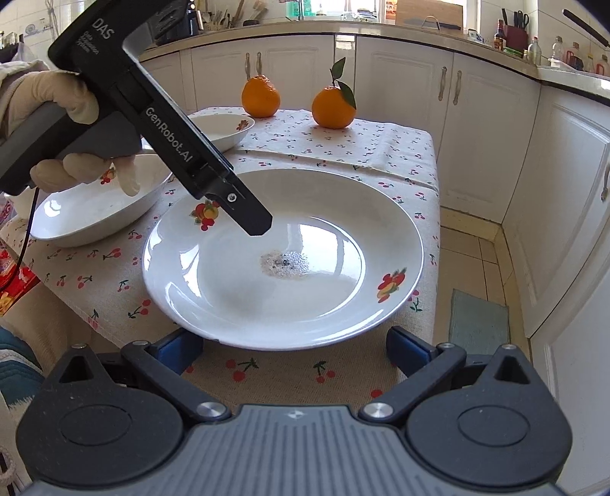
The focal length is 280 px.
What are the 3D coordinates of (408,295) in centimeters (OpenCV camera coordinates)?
(5.5, 1.6, 13.0)

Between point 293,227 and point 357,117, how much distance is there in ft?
3.410

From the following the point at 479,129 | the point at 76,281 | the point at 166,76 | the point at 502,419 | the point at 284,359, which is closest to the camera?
the point at 502,419

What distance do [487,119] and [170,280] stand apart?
1.182 meters

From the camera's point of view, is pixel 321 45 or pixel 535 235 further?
pixel 321 45

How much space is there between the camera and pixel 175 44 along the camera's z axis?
1044 mm

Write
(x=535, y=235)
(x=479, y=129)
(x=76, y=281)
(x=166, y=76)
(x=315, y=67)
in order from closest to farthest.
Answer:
(x=76, y=281) < (x=535, y=235) < (x=479, y=129) < (x=315, y=67) < (x=166, y=76)

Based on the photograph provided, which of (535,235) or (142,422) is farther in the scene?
(535,235)

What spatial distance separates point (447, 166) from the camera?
1.015m

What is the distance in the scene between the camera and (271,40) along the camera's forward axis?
94.5cm

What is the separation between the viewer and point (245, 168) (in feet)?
1.099

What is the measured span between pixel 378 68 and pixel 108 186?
104.0 cm

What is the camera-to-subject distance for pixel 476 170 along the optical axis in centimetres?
95.9

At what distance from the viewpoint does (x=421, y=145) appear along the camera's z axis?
43.6 cm

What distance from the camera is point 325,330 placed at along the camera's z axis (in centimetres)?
14.5

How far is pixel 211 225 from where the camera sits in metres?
0.224

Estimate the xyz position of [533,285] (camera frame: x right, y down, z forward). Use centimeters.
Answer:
(73.2, 7.2, 64.2)

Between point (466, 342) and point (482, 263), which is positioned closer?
point (466, 342)

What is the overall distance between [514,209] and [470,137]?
1.151 feet

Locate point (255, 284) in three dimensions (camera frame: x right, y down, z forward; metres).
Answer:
(-0.026, 0.015, 0.184)

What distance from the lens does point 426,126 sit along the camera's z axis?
0.952 m

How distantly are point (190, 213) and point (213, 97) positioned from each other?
4.405 ft

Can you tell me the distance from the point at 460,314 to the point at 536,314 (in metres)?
0.272
